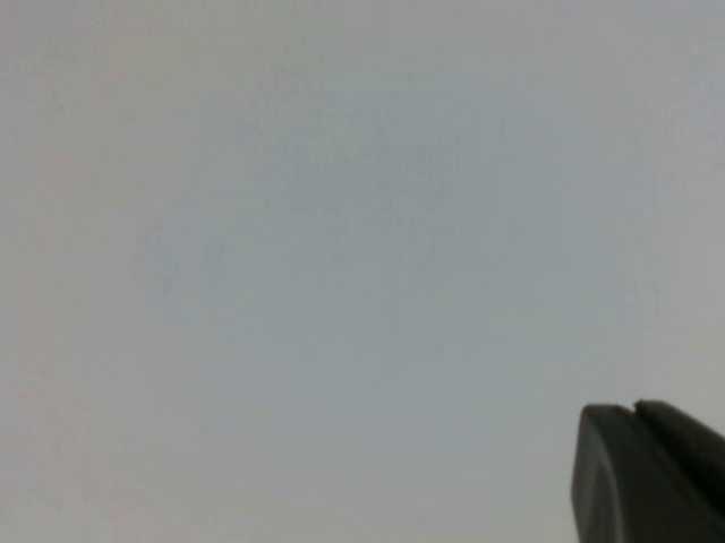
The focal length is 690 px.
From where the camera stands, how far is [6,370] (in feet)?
1.347

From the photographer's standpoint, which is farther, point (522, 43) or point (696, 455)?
point (522, 43)

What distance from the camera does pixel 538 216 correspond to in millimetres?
382

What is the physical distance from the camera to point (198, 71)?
1.222 ft

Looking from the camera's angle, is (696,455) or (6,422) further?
(6,422)

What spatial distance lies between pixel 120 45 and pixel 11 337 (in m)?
0.180

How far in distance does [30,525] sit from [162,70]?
0.944ft

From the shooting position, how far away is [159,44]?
0.370m

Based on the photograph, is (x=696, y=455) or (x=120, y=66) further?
(x=120, y=66)

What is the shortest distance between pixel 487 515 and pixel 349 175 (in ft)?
0.709

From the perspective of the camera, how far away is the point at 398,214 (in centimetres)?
38.6

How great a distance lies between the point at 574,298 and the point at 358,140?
15.1cm

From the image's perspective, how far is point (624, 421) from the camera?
10.5 centimetres

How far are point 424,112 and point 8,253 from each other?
248 mm

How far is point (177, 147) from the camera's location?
1.254 ft

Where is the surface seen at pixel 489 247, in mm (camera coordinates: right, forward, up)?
(70, 388, 17)

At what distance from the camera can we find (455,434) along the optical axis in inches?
16.07

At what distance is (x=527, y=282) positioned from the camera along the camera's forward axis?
391 millimetres

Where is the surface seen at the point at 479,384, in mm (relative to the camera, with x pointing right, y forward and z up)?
(67, 403, -62)

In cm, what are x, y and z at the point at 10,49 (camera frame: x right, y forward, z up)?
(-18.9, 37.0, 12.2)

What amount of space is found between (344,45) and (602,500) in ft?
1.028
